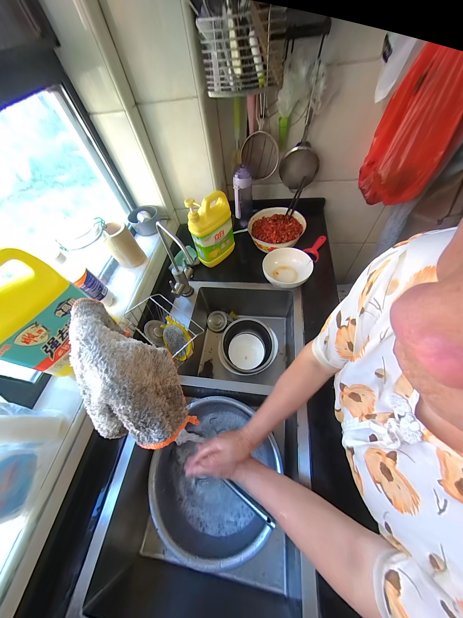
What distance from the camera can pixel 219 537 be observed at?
19.42 inches

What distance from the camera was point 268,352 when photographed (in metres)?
0.673

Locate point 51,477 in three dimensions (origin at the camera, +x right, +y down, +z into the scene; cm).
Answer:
(-34.6, 32.4, 38.1)

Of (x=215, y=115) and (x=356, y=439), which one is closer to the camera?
(x=356, y=439)

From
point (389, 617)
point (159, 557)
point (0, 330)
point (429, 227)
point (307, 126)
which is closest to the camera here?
point (389, 617)

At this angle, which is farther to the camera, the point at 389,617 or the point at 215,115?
the point at 215,115

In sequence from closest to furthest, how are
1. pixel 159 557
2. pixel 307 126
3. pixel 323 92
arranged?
pixel 159 557, pixel 323 92, pixel 307 126

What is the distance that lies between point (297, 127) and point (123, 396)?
844 mm

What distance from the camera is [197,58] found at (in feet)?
1.536

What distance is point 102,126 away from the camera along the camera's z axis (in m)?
0.567

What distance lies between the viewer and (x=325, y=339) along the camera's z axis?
361 mm

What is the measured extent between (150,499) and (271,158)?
1.093 meters

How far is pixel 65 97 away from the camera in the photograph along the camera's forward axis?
498mm

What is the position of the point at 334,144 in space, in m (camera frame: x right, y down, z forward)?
(0.350, -0.561, 0.676)

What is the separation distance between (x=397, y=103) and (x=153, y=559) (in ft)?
4.315

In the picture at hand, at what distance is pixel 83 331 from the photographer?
226 millimetres

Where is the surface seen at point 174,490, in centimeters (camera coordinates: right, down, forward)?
(-16.2, 51.6, 56.4)

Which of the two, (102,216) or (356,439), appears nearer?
(356,439)

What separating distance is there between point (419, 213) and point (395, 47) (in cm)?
46.4

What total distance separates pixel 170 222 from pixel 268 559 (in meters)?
1.045

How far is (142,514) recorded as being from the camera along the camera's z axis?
0.605m

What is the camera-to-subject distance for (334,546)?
0.275 m

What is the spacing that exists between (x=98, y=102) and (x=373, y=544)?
1043 millimetres
